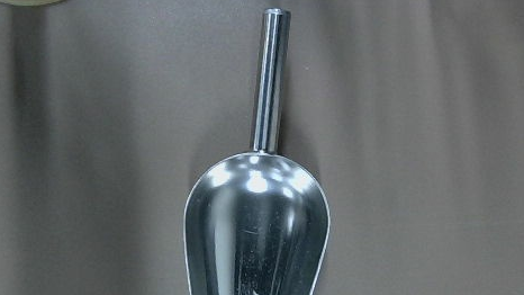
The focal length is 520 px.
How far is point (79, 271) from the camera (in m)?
0.38
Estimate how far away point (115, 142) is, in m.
0.38
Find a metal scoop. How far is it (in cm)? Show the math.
Location: (256, 223)
Endpoints: (199, 180), (315, 180)
Size in pixels = 315 - 199 = 116 px
Actual size ≈ 7.7 cm
Distance from the camera = focal length * actual size / size in pixels = 520 * 7.7 / 116 = 34.5 cm
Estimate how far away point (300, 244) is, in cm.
35.5
